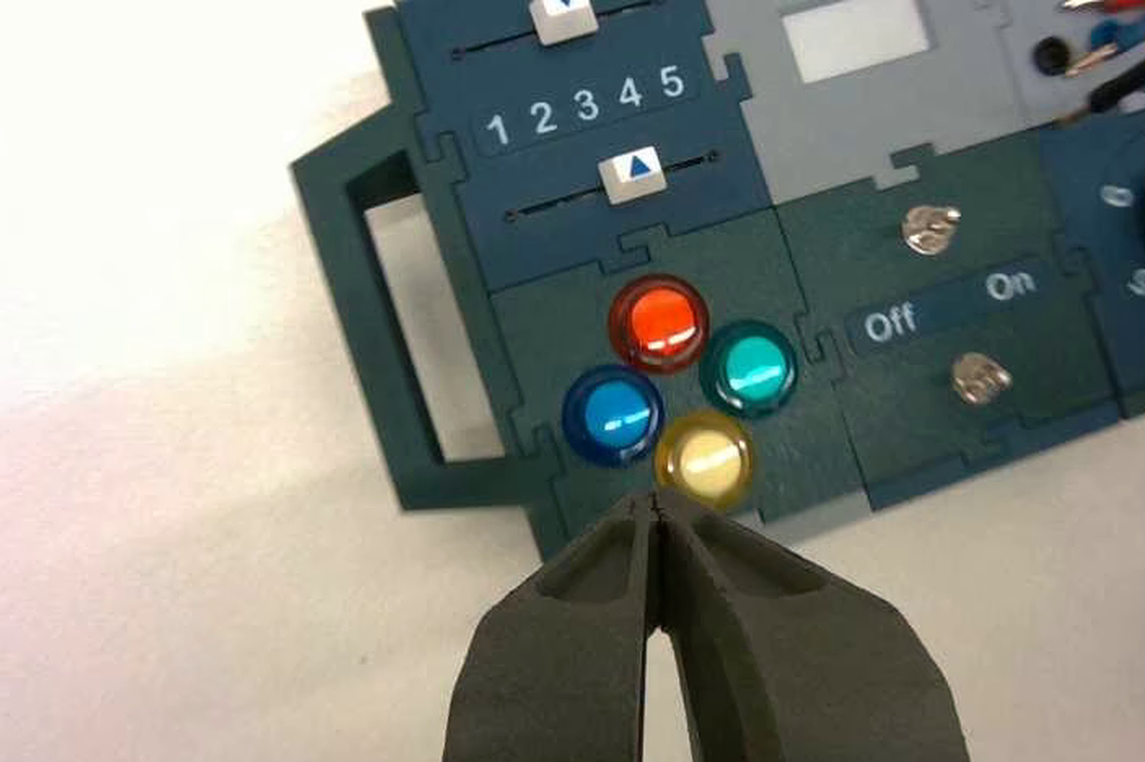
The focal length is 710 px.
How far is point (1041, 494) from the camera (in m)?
0.337
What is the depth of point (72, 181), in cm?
30.1
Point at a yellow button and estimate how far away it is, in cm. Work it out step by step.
Location: (709, 458)
Opposite edges: (662, 436), (751, 476)
Span in pixels = sqrt((751 - 662)^2 + (476 - 436)^2) = 98 px
Actual span ≈ 3.1 cm
Distance = focal length * actual span / span in pixels = 710 * 3.1 / 98 = 22.5 cm
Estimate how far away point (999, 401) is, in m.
0.235
